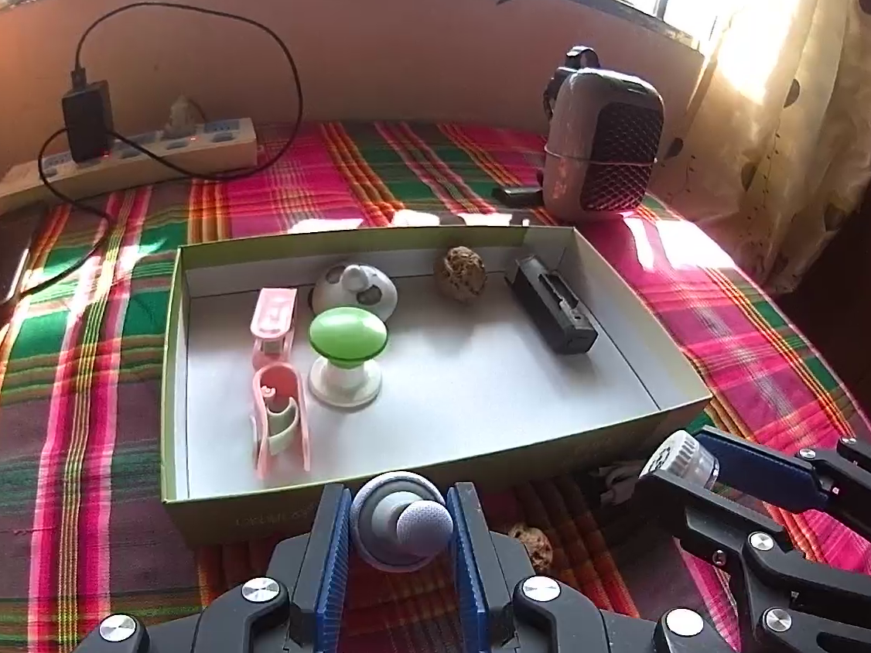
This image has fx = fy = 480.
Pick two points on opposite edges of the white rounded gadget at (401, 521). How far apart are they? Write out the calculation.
Actual size ≈ 2.5 cm
Edge pixels: (401, 472), (401, 571)
Size in the image = 571 - 472 = 99 px
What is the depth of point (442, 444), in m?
0.203
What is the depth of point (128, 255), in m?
0.271
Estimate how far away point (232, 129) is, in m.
0.374
